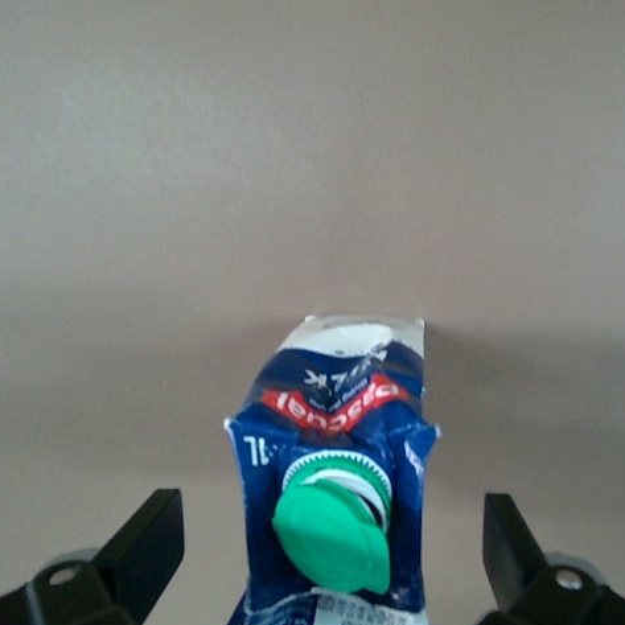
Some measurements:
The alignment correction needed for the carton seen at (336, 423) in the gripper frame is 0 mm to the left and 27 mm up.
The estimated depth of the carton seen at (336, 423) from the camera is 161 mm.
